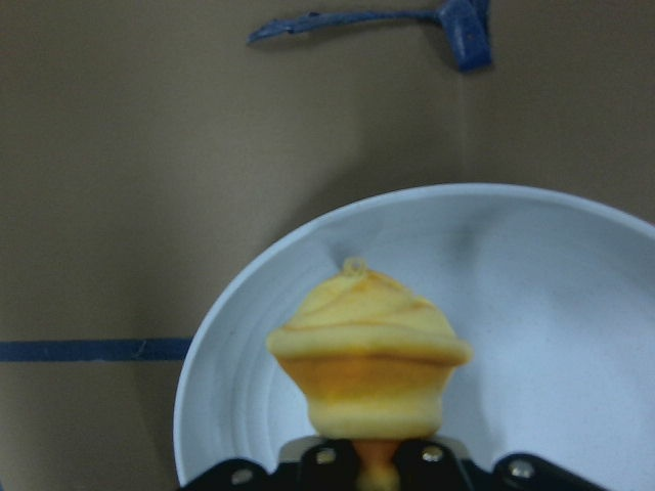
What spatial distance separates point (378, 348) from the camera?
0.345ft

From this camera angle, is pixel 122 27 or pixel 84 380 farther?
pixel 84 380

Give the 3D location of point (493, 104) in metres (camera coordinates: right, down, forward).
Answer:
(0.051, -0.044, 0.150)

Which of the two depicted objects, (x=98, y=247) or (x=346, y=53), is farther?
(x=98, y=247)

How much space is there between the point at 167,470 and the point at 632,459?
190 mm

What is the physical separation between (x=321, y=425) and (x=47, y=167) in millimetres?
154

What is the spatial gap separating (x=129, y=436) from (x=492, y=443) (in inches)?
6.17

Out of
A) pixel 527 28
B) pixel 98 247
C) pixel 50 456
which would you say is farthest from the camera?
pixel 50 456

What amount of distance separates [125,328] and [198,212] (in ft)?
0.21

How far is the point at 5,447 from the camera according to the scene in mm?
231

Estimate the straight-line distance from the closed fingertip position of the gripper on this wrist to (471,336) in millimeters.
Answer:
47

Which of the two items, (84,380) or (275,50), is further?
(84,380)

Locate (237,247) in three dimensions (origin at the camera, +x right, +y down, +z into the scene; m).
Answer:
(-0.036, 0.002, 0.180)

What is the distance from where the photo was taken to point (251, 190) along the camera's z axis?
173 millimetres

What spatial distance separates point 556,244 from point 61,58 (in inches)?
7.44

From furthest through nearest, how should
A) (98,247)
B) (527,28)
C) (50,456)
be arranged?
1. (50,456)
2. (98,247)
3. (527,28)

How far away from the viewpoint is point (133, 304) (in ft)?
0.64

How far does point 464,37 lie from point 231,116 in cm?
8.2

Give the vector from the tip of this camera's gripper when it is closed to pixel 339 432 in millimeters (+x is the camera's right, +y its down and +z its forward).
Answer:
(-10, -17, -53)

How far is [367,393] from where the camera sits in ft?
0.35

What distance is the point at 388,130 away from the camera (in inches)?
6.24

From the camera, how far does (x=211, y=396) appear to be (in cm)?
17.3

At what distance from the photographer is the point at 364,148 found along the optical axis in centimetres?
16.1

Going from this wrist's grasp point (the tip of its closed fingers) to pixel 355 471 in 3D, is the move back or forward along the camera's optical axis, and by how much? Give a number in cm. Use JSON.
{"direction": "back", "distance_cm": 5.3}

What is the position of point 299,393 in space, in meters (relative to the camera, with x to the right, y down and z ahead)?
(-0.013, 0.059, 0.184)

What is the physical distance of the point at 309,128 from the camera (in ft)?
0.54

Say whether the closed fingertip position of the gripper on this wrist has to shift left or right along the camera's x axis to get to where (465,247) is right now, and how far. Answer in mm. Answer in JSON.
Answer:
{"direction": "right", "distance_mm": 34}
